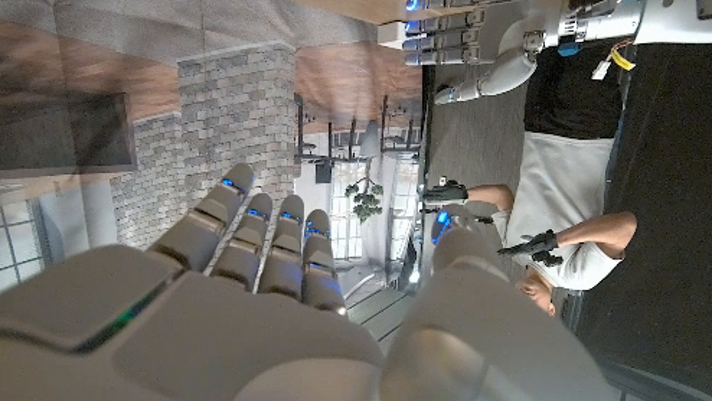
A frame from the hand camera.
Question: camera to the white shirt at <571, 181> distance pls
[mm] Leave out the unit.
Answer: 1392

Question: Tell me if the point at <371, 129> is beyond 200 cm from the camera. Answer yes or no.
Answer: No.

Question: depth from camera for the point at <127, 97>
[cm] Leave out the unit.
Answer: 53.5

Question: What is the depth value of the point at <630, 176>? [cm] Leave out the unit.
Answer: 155.0

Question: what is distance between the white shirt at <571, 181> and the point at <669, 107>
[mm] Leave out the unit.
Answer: 526

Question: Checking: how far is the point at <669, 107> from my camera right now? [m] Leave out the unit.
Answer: 1.454

